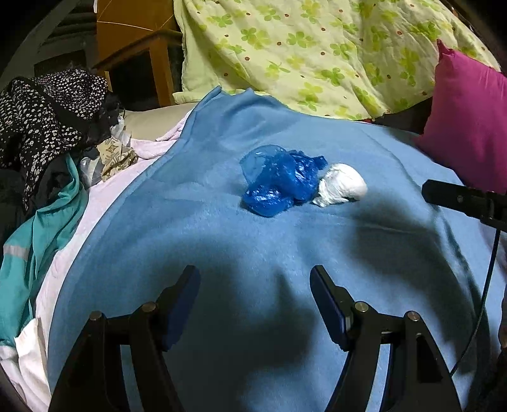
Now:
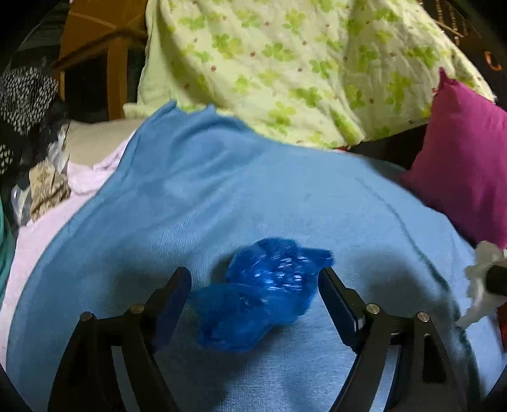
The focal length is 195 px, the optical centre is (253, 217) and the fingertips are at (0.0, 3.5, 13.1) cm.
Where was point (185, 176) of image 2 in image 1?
[234, 138]
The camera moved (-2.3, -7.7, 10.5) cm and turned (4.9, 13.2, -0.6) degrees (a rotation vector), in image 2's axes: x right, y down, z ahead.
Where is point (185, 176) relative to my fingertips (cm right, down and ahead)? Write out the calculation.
Same point in image 1: (234, 138)
Lens distortion: too large to triangulate
Depth by eye: about 30.6 cm
Right of the camera: about -11.3 cm
Down from the camera: about -7.0 cm
From the fingertips = (right, down, depth) - fingertips = (-11.3, -7.0, 30.6) - (0.0, 3.5, 13.1) = (-11.3, -10.5, 17.5) cm
Between the fingers? no
